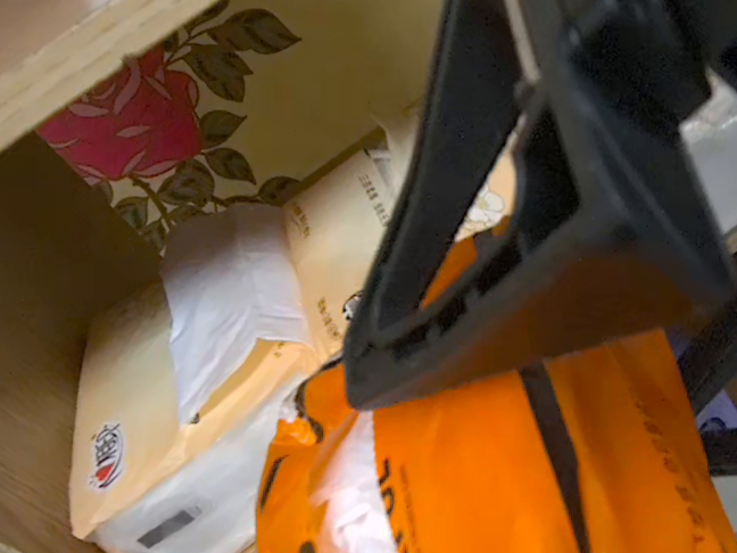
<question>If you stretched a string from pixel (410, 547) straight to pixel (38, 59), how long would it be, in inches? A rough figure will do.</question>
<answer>6 inches</answer>
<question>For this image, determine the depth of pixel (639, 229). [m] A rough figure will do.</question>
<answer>0.07 meters</answer>
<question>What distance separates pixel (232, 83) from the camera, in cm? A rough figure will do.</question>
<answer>67 centimeters</answer>
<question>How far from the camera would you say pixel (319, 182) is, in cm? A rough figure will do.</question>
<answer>35 centimeters</answer>
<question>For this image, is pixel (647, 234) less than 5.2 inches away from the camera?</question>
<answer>Yes</answer>
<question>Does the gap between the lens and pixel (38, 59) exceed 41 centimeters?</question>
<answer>No</answer>
